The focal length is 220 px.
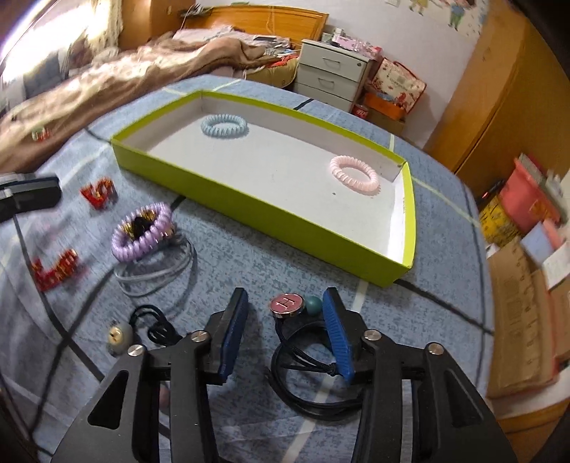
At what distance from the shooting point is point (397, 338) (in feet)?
0.417

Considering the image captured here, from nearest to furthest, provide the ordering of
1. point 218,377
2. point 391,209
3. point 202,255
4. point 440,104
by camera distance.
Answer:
point 218,377 → point 202,255 → point 391,209 → point 440,104

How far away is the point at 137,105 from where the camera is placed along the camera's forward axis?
250 millimetres

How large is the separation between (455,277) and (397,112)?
1457mm

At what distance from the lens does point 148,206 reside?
13.9 centimetres

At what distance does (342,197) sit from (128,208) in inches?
7.36

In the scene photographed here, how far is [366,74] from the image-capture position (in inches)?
38.71

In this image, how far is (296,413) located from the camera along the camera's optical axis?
9.4 cm

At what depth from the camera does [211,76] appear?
0.353 metres

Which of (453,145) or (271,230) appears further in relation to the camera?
(453,145)

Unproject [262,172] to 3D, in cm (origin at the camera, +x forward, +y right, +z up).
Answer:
(19.1, -1.9, 6.1)

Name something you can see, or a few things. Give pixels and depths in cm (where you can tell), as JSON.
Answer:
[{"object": "purple coil tie", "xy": [143, 237]}, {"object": "pink round charm", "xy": [287, 303], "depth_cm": 12.1}, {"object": "black hair tie", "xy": [303, 360]}, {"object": "lime-green tray", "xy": [249, 199], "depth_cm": 13.1}, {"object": "pale blue coil hair tie", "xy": [223, 125]}, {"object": "green bead", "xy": [314, 305], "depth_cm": 12.4}]

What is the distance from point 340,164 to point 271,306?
0.541ft

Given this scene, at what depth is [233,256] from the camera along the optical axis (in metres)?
0.142

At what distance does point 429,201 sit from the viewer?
226 millimetres

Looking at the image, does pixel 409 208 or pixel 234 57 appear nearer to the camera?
pixel 409 208

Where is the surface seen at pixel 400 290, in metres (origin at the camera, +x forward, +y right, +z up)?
(0.149, 0.090, -0.039)
